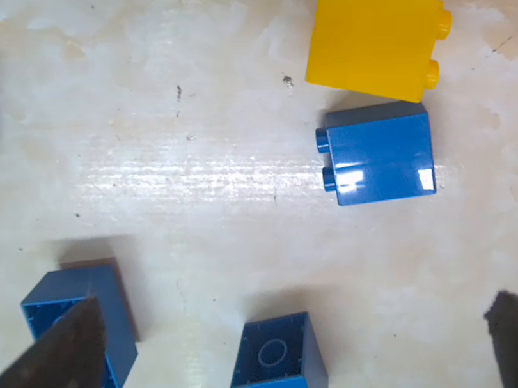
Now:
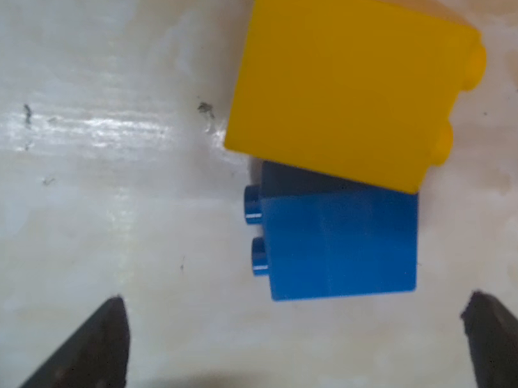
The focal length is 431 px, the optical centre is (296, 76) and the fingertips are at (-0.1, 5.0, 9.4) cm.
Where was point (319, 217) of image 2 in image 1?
[365, 138]
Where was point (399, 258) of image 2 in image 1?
[422, 166]
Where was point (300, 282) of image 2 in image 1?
[357, 191]
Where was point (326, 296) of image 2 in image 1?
[376, 202]
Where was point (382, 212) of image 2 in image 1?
[406, 132]
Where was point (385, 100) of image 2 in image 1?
[393, 44]
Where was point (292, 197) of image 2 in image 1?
[347, 126]
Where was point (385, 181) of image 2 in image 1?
[399, 96]
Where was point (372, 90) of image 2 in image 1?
[385, 39]
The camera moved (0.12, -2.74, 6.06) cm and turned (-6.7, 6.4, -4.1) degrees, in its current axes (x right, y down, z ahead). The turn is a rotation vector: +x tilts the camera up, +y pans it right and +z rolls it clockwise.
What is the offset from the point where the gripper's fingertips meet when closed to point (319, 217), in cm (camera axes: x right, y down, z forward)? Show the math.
Same point in image 1: (365, 138)
Lens distortion: small
With the camera's turn undone = (365, 138) rotated by (6.7, -6.4, 4.1) degrees = (313, 90)
Disparity in y = 90 - 217 = -127 px
Pixels from centre = 90 - 76 = 14 px
Depth = (focal length * move down - pixels from centre * move ahead) / disparity = (431 * (-2.74) - 14 * 6.06) / (-127) = (-1180.94 - 84.84) / (-127) = -1265.78 / (-127) = 10.0 cm
Right of the camera: about 0.5 cm
Down from the camera: about 3.0 cm
Offset = (right, down, depth) - fingertips = (0.5, 3.0, 10.0) - (-0.1, 5.0, 9.4) = (0.6, -2.0, 0.6) cm
Is that point where the fingertips would close? maybe
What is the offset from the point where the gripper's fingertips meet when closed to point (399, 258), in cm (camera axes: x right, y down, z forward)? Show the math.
Same point in image 1: (422, 166)
Lens distortion: small
With the camera's turn undone = (422, 166) rotated by (6.7, -6.4, 4.1) degrees = (365, 120)
Disparity in y = 120 - 258 = -138 px
Pixels from centre = 120 - 76 = 44 px
Depth = (focal length * move down - pixels from centre * move ahead) / disparity = (431 * (-2.74) - 44 * 6.06) / (-138) = (-1180.94 - 266.64) / (-138) = -1447.58 / (-138) = 10.5 cm
Right of the camera: about 2.5 cm
Down from the camera: about 4.2 cm
Offset = (right, down, depth) - fingertips = (2.5, 4.2, 10.5) - (-0.1, 5.0, 9.4) = (2.6, -0.8, 1.1) cm
Is that point where the fingertips would close? maybe
